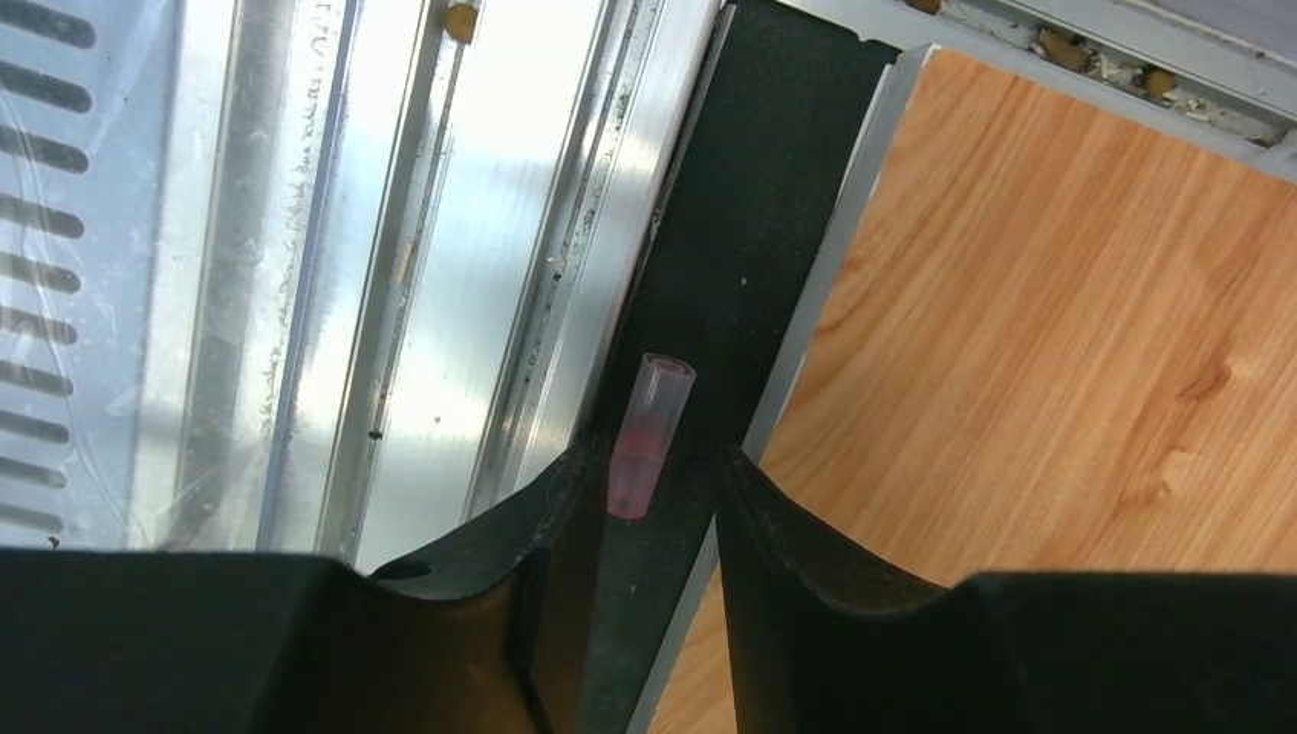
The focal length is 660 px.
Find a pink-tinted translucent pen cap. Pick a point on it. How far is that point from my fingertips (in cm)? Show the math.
Where the fingertips would meet: pixel (657, 456), depth ≈ 14.9 cm
Pink-tinted translucent pen cap: pixel (649, 436), depth ≈ 15.3 cm
Ahead = object depth − fingertip depth = 15.3 − 14.9 = 0.4 cm
Right of the fingertips ≈ -0.2 cm
Down from the fingertips ≈ -0.4 cm
Total distance = √(ahead² + right² + down²) = √(0.4² + (-0.2)² + (-0.4)²) = 0.6 cm
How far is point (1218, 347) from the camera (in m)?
0.14
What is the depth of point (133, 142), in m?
0.12
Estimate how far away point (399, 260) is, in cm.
12.9
